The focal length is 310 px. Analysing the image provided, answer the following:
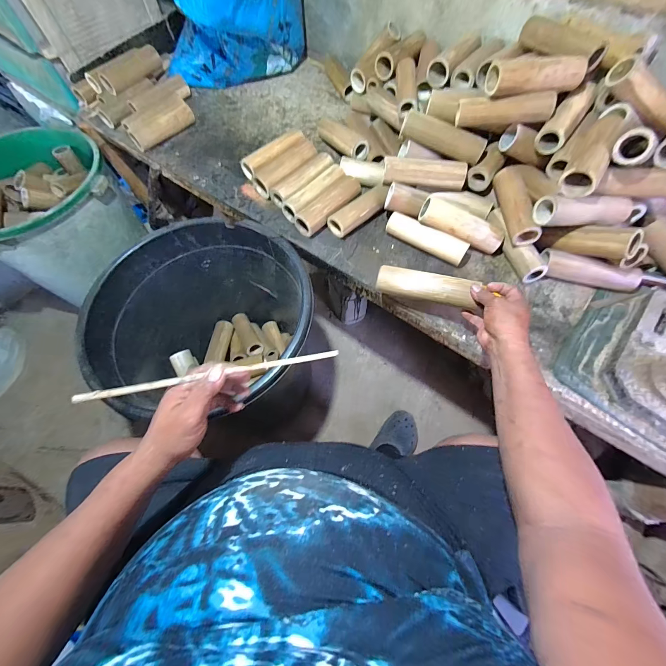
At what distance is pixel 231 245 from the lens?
81.6cm

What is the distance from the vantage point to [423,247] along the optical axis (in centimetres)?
69.3

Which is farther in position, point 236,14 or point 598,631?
point 236,14

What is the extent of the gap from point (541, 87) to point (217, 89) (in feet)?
3.079

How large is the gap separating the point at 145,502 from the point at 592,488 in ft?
1.645

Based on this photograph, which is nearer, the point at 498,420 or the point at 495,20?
the point at 498,420

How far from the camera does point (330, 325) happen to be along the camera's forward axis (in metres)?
1.198

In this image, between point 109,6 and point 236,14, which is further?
point 109,6

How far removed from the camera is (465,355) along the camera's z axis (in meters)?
0.615

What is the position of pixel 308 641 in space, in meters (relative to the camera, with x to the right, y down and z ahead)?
(-0.018, 0.223, 0.223)

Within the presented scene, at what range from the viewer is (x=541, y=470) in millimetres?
370

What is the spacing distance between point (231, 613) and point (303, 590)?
56 mm

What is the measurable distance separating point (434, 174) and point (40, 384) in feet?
5.165

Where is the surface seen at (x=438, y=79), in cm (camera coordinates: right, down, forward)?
(25.3, -60.8, 74.0)

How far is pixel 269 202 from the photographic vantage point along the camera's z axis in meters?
0.775

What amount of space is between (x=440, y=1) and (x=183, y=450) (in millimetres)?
1175

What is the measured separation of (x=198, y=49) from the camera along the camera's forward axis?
906mm

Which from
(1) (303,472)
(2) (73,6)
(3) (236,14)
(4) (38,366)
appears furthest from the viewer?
(4) (38,366)

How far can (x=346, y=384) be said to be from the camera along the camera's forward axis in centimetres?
110.9

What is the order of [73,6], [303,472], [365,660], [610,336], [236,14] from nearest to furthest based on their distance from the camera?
[365,660], [303,472], [610,336], [236,14], [73,6]

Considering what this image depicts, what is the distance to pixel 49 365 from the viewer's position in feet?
4.088

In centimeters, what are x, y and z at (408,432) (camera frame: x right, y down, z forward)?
(23.9, 31.5, 97.3)

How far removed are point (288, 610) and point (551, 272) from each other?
78.4cm
